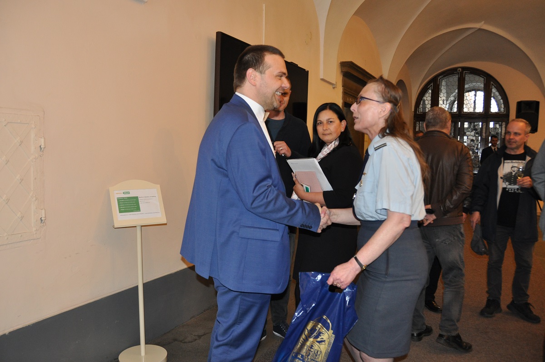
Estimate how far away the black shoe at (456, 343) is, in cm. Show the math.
Opposite edges: (438, 335), (472, 346)
Actual span across the line of sight: about 26.5 cm
Span in pixels = sqrt((472 - 438)^2 + (346 - 335)^2) = 36 px
Focal length: about 450 px
Distance = focal length * actual span / span in pixels = 450 * 26.5 / 36 = 331.2 cm
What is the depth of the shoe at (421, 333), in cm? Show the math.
Opposite edges: (411, 339), (432, 327)
Actual span across the line of sight: about 18.5 cm
Span in pixels = sqrt((432 - 411)^2 + (339 - 327)^2) = 24 px
Distance = focal length * actual span / span in pixels = 450 * 18.5 / 24 = 346.9 cm
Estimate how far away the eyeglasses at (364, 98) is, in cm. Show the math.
Opposite edges: (355, 103), (384, 102)
Actual span across the line of sight: about 12.4 cm
Span in pixels = sqrt((384 - 355)^2 + (103 - 102)^2) = 29 px
Distance = focal length * actual span / span in pixels = 450 * 12.4 / 29 = 192.4 cm
